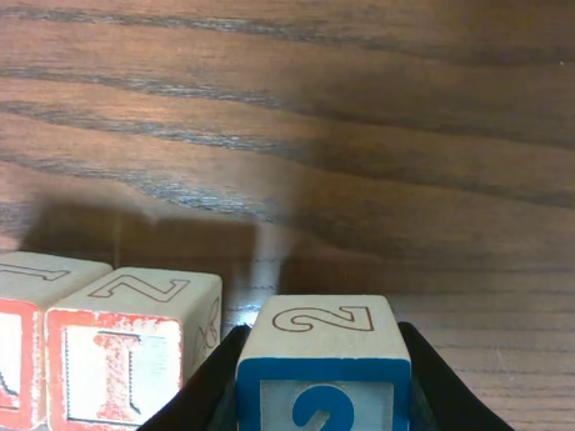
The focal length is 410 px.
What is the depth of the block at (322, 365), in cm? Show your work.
Actual size: about 3.0 cm
Endpoints: (238, 365), (410, 365)
Size in pixels = 410 - 238 = 172 px
Distance from the camera = focal length * actual size / size in pixels = 410 * 3.0 / 172 = 7.2 cm
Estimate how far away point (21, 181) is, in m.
0.111
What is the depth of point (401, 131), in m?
0.105
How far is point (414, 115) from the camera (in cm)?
10.4
